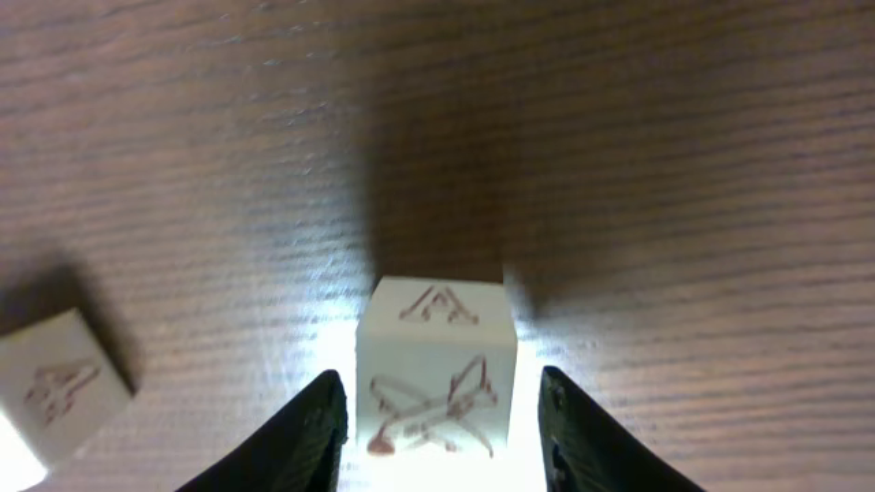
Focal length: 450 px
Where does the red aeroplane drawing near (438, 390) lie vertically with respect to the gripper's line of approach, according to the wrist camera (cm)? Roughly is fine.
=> 1cm up.
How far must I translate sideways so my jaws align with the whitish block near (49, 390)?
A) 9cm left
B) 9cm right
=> A
